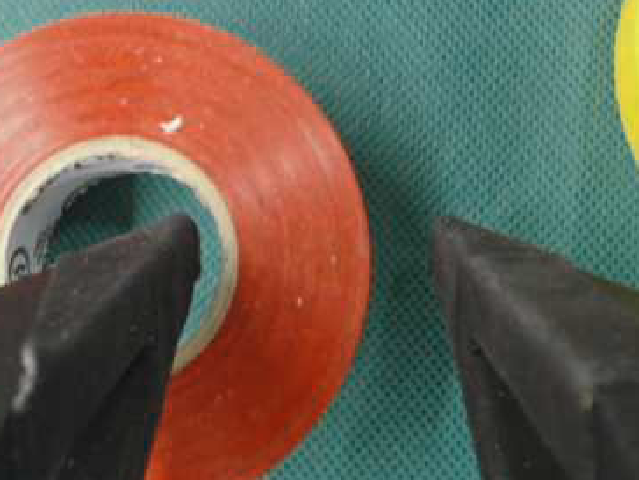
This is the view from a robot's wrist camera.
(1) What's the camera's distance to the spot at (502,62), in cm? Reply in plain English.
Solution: In camera coordinates, the spot at (502,62) has a depth of 18.2 cm.
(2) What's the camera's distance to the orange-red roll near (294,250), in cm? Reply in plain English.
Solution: In camera coordinates, the orange-red roll near (294,250) has a depth of 16.2 cm.
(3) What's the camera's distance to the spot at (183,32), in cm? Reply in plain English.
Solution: In camera coordinates, the spot at (183,32) has a depth of 16.6 cm.
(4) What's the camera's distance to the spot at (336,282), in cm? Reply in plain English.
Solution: In camera coordinates, the spot at (336,282) has a depth of 16.1 cm.
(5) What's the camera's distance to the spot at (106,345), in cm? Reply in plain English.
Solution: In camera coordinates, the spot at (106,345) has a depth of 11.0 cm.
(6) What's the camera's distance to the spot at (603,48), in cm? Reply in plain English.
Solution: In camera coordinates, the spot at (603,48) has a depth of 18.1 cm.
